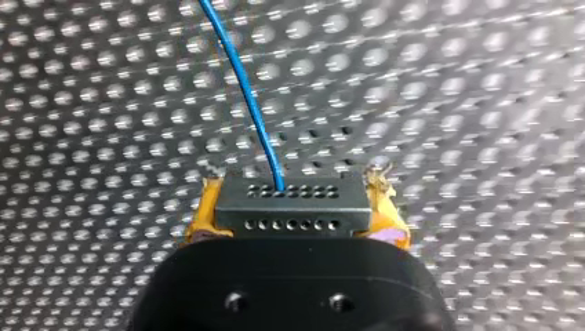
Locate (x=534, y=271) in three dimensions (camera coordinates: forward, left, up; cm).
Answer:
(25.1, -14.5, -5.7)

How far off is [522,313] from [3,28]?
379 mm

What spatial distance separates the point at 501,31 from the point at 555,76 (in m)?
0.038

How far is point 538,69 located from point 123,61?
236mm

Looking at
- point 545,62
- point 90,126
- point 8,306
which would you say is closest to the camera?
point 545,62

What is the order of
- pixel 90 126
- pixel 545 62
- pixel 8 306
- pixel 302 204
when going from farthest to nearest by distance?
1. pixel 8 306
2. pixel 90 126
3. pixel 545 62
4. pixel 302 204

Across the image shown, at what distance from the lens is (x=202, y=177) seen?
0.899 feet

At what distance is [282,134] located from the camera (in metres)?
0.253

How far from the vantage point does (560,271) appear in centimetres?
24.8

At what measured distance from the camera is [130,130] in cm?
27.3

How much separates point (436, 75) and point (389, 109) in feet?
0.099

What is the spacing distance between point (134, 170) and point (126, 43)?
8.2cm

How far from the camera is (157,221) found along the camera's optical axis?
29.4cm

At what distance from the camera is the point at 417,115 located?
0.234m

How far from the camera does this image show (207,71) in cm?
24.8

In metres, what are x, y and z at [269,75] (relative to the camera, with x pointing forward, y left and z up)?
(0.241, 0.014, 0.059)

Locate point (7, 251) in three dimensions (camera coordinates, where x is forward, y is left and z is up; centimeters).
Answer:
(33.5, 23.1, -6.0)

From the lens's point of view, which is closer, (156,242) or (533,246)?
(533,246)

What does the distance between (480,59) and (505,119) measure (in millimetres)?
36

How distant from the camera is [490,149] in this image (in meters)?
0.235

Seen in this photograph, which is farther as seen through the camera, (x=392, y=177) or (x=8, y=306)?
(x=8, y=306)

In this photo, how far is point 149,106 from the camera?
264mm

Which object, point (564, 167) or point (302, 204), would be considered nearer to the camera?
point (302, 204)
